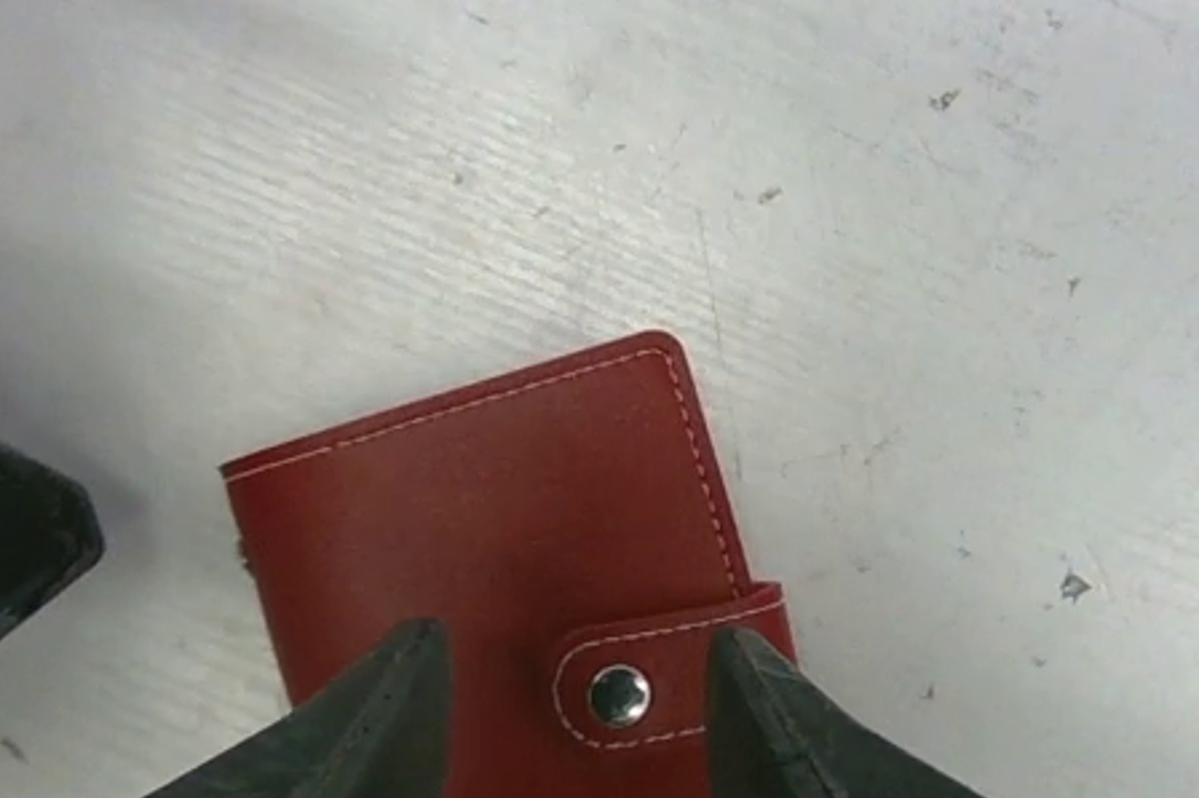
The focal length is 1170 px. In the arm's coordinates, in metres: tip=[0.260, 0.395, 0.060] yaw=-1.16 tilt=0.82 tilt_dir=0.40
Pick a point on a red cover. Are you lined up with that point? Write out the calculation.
Red cover: pixel (515, 510)
Going straight down, the gripper lands at: (571, 612)
Gap right in the image ≈ -0.008 m
Gap up in the image ≈ 0.016 m
Image right, in the arm's axes = (cos(yaw), sin(yaw)) = (cos(-1.16), sin(-1.16)) = (0.399, -0.917)
Image up, in the arm's axes = (-sin(yaw), cos(yaw)) = (0.917, 0.399)
Move = gap right · image right + gap up · image up = -0.008 · (0.399, -0.917) + 0.016 · (0.917, 0.399) = (0.011, 0.014) m
New position = tip + move = (0.260, 0.395) + (0.011, 0.014) = (0.271, 0.409) m
Length of the move = √(0.011² + 0.014²) = 0.018 m
Lined up (within 0.02 m)? 0.018 < 0.02, so yes
